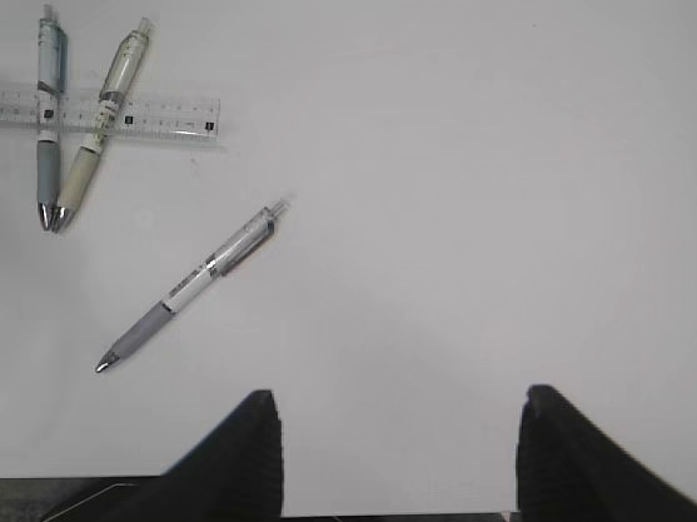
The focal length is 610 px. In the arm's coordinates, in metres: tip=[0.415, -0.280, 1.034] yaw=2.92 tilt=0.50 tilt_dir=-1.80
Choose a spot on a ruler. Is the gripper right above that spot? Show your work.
Ruler: pixel (150, 115)
Where the gripper would land: (388, 346)
Gap right in the image ≈ -0.148 m
Gap up in the image ≈ 0.145 m
Image right, in the arm's axes = (cos(yaw), sin(yaw)) = (cos(2.92), sin(2.92)) = (-0.976, 0.220)
Image up, in the arm's axes = (-sin(yaw), cos(yaw)) = (-0.220, -0.976)
Move = gap right · image right + gap up · image up = -0.148 · (-0.976, 0.220) + 0.145 · (-0.220, -0.976) = (0.113, -0.174) m
New position = tip + move = (0.415, -0.280) + (0.113, -0.174) = (0.528, -0.454) m
Distance to move = √(0.113² + (-0.174)²) = 0.207 m
Lined up (within 0.02 m)? 0.207 ≥ 0.02, so no
